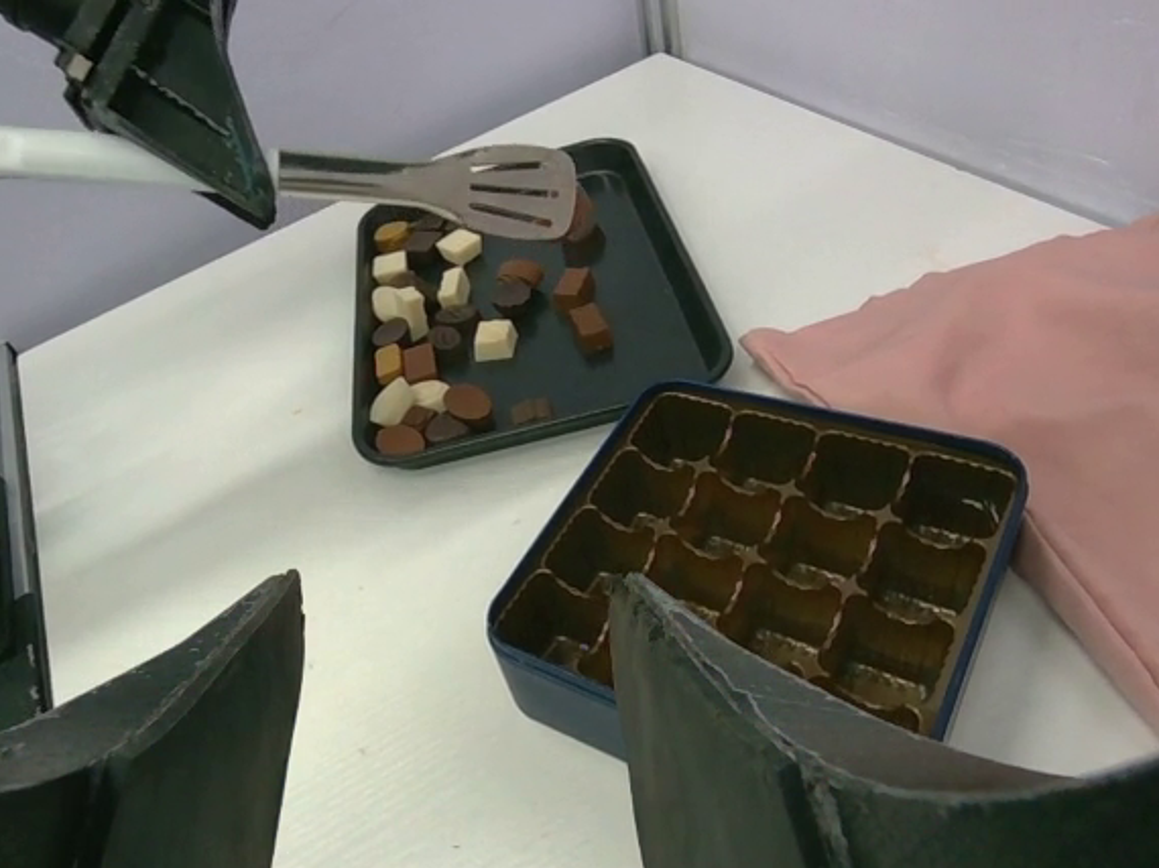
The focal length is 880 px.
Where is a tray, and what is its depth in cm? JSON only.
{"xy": [818, 519], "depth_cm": 39.9}
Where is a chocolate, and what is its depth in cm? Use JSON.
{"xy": [399, 442], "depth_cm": 55.0}
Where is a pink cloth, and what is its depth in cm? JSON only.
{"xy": [1117, 350], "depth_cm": 42.7}
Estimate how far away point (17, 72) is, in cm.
70.9
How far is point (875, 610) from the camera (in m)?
0.360
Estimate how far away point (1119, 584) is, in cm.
36.6
